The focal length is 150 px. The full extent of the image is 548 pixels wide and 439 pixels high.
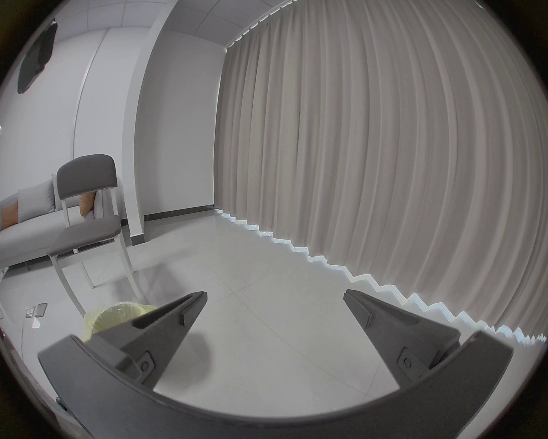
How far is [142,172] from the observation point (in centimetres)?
147.9

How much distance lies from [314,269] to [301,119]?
46.05 inches

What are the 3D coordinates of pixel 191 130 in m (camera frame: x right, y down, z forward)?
(-1.204, -1.307, 1.786)

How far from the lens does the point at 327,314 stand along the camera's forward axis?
67.3 centimetres

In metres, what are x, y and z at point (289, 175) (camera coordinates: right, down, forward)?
(0.136, -0.384, 1.262)

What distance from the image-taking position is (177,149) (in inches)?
68.48

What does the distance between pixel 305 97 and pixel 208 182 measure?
1857mm

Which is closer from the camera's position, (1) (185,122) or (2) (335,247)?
(2) (335,247)

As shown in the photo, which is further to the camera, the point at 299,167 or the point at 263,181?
the point at 263,181

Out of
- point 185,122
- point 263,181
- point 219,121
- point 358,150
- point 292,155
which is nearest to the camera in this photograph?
point 358,150

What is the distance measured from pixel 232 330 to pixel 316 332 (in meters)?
0.385

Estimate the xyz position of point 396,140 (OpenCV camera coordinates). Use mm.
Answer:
(707, -456, 637)

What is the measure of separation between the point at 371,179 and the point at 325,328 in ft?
2.861

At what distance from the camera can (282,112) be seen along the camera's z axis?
3.726ft

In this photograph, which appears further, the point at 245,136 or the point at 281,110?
the point at 245,136

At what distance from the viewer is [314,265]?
111.5cm

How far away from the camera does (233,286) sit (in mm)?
843

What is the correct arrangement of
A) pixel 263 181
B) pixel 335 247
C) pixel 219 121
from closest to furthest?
pixel 335 247 < pixel 263 181 < pixel 219 121

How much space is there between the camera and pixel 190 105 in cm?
163.8

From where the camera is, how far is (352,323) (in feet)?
1.982

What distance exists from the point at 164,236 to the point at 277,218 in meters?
1.214

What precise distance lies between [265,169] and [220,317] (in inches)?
49.77

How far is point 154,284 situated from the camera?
73.6 cm
